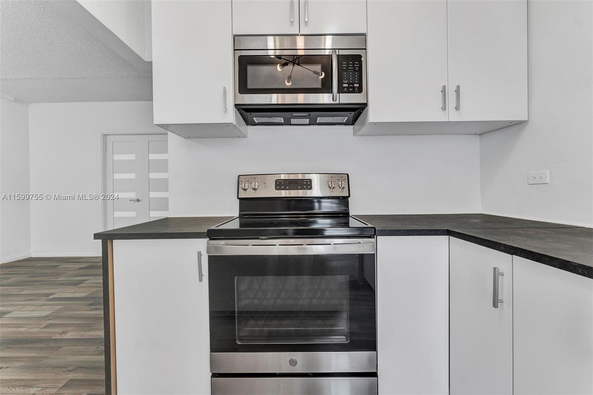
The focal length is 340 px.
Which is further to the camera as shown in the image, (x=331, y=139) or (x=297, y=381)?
(x=331, y=139)

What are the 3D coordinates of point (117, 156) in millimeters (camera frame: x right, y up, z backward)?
(-2815, 648, -5328)

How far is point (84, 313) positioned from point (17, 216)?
3.33 m

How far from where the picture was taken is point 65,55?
11.4 ft

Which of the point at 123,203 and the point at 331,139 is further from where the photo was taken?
the point at 123,203

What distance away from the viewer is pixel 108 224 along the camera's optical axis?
5355 millimetres

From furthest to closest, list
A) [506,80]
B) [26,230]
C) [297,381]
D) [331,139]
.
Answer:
1. [26,230]
2. [331,139]
3. [506,80]
4. [297,381]

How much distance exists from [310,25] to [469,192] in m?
1.45

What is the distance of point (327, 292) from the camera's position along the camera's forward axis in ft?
5.01

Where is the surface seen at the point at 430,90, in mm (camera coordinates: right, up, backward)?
(729, 581, -1843)

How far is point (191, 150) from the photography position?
226 cm

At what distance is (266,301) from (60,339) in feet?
6.08

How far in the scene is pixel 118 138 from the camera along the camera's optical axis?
5.31 metres

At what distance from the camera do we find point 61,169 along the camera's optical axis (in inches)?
207

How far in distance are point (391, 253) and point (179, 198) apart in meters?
1.42

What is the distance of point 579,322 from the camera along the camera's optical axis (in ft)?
2.61

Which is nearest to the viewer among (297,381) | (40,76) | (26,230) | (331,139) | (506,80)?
(297,381)

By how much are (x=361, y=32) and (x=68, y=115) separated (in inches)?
204

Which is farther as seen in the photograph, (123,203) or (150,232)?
(123,203)

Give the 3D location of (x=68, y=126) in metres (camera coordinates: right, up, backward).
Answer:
(-3.55, 1.10, -5.25)

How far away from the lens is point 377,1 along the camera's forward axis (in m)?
1.83

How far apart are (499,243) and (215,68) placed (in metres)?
1.58

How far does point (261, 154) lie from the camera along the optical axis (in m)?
2.25
